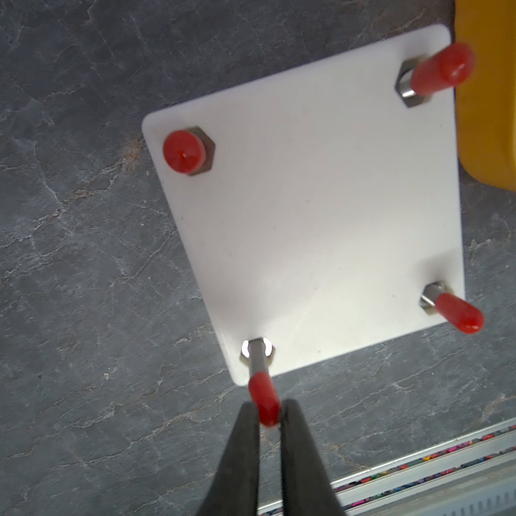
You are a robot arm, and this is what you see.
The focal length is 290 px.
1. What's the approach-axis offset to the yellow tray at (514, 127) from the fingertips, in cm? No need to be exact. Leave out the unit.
10
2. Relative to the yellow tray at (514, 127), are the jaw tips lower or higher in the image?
lower
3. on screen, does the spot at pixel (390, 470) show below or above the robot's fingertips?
below
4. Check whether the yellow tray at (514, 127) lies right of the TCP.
yes
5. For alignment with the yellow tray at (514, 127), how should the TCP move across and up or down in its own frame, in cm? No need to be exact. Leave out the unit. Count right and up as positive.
[13, 8]
